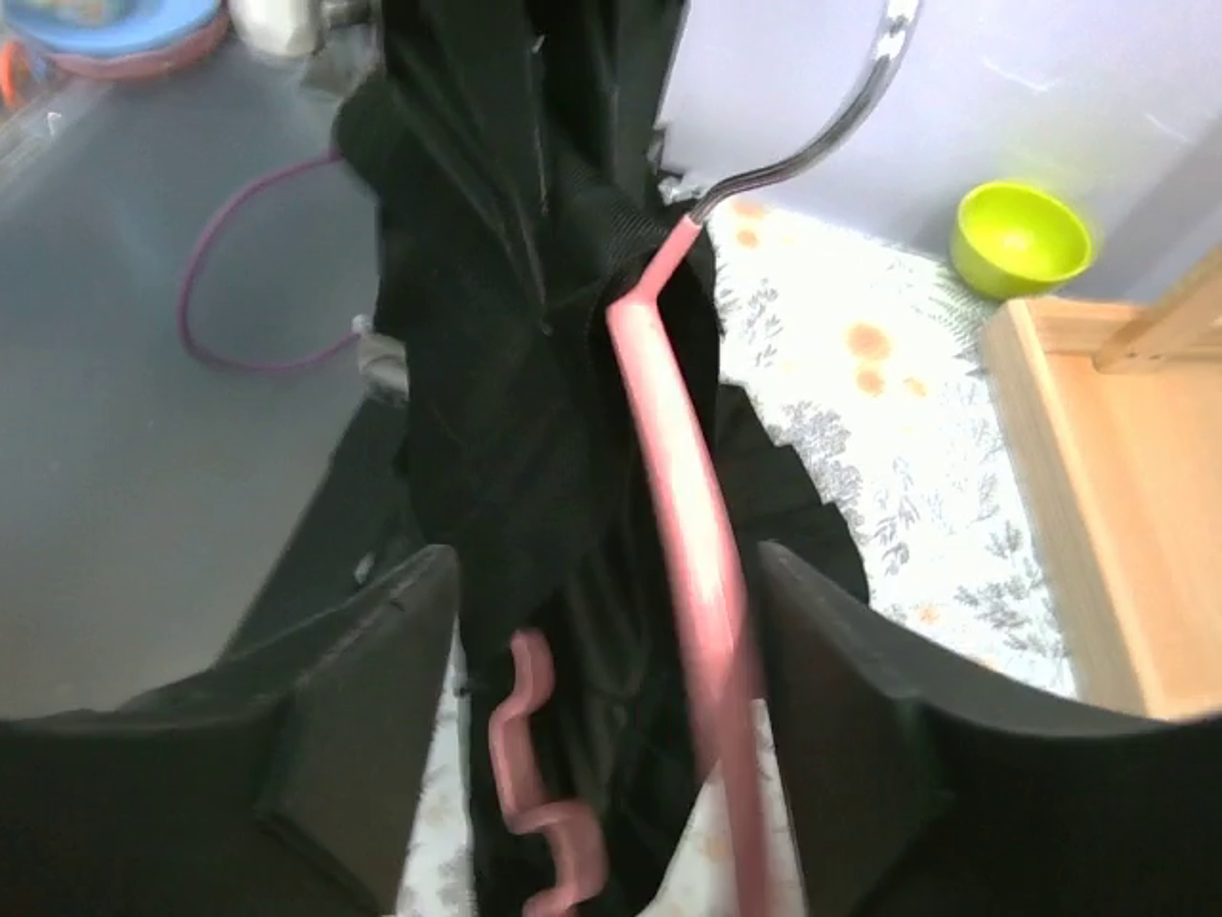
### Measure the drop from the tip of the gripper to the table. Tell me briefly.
The tool tip's height over the table is 13.2 in.

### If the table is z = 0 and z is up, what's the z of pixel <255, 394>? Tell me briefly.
Pixel <255, 394> is 0.0 in above the table.

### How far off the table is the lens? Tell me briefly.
The lens's height over the table is 18.7 in.

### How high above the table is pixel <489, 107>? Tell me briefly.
Pixel <489, 107> is 14.7 in above the table.

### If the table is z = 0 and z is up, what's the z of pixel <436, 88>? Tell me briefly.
Measured up from the table, pixel <436, 88> is at 14.1 in.

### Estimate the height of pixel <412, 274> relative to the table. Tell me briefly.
Measured up from the table, pixel <412, 274> is at 12.1 in.

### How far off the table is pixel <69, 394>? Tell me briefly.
Relative to the table, the height of pixel <69, 394> is 0.0 in.

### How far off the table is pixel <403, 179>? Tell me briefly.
Pixel <403, 179> is 12.9 in above the table.

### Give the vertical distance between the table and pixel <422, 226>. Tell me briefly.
Relative to the table, the height of pixel <422, 226> is 12.6 in.

